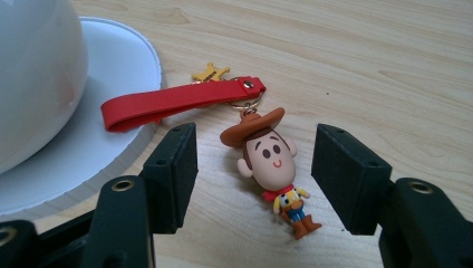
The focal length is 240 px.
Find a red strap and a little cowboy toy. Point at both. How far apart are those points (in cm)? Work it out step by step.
Red strap: at (132, 109), depth: about 13.9 cm
Little cowboy toy: at (267, 163), depth: about 12.8 cm
Gap in the image plane: about 8.2 cm
Depth gap = 13.9 - 12.8 = 1.1 cm
Total distance = sqrt(gap in the image plane^2 + depth gap^2) = sqrt(8.2^2 + 1.1^2) = 8.3 cm
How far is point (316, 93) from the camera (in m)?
0.18
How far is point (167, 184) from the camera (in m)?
0.07
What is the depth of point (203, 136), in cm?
16.2
